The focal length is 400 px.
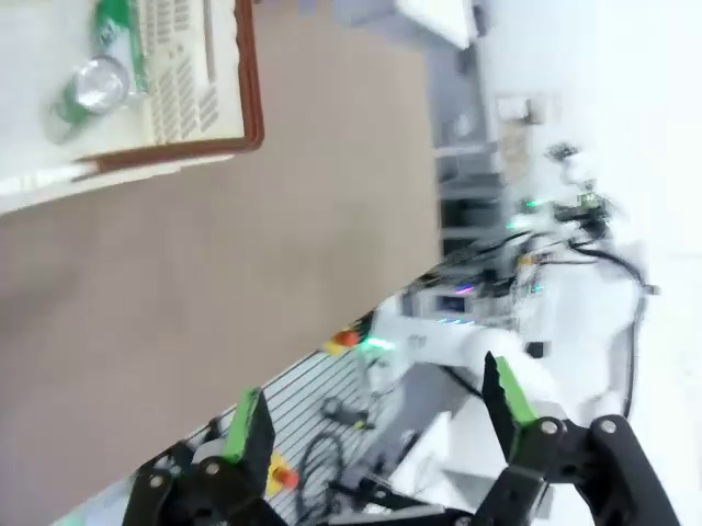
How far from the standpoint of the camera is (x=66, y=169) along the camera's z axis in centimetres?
19.1

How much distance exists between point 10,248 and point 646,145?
427.1 centimetres

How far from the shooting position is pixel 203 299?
1.649 ft

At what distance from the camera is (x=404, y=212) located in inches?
36.57

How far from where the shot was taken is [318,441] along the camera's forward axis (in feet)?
3.071

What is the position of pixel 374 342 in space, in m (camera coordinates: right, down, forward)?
(0.060, 0.190, 1.040)

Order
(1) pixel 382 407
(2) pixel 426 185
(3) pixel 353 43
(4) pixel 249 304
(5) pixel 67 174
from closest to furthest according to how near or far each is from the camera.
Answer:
(5) pixel 67 174 → (4) pixel 249 304 → (3) pixel 353 43 → (2) pixel 426 185 → (1) pixel 382 407

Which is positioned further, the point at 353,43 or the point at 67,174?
the point at 353,43

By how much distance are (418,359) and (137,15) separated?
95.5cm

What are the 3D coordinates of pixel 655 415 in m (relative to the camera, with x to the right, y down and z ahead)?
(2.827, 1.356, 2.764)

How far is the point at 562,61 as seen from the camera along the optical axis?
10.443 feet

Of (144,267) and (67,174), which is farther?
(144,267)

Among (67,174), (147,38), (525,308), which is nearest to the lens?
(67,174)

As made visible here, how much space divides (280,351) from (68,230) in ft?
1.238

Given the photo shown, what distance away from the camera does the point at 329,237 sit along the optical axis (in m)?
0.709

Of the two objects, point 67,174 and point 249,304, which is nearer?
point 67,174

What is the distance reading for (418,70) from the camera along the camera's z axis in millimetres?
941

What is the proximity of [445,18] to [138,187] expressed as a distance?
1156mm

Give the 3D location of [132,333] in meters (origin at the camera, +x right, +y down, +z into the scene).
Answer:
(-0.259, 0.075, 0.417)

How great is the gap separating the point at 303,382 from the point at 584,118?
378.6cm

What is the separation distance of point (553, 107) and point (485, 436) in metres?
2.918

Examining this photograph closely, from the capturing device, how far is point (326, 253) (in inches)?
27.75

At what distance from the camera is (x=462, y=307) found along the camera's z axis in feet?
9.650
